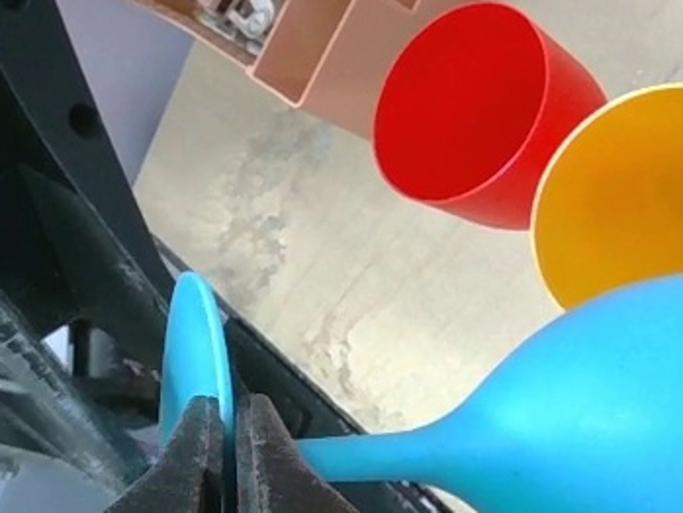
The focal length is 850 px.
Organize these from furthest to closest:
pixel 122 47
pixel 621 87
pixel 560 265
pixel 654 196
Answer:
pixel 122 47 > pixel 621 87 > pixel 654 196 > pixel 560 265

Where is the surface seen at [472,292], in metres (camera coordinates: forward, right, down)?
(0.524, 0.077, 0.023)

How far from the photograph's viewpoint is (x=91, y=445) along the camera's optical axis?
0.564 ft

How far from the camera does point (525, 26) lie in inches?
13.61

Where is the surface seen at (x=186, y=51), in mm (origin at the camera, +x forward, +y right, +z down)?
(834, -153, -199)

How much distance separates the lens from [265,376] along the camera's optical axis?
629 mm

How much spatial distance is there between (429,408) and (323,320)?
114 mm

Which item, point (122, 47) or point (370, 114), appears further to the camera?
point (122, 47)

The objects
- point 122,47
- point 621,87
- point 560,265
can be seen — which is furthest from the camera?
point 122,47

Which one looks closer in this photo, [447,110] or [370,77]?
[447,110]

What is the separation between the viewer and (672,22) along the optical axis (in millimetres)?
477

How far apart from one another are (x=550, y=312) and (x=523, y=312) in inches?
0.68

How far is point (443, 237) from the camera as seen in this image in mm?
550

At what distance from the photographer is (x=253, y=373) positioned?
0.639m

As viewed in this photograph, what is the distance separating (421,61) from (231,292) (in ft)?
1.155

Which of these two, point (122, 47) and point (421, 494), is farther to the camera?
point (122, 47)

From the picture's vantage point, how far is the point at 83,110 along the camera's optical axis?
20.2 centimetres

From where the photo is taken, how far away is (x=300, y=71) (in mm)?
584

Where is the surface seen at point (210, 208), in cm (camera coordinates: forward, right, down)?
(73.2, -11.5, -4.1)

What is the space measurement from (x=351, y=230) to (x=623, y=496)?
45.5cm

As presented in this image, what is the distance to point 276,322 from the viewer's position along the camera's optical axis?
643mm

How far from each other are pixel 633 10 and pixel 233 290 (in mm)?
351

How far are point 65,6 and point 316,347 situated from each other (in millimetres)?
400
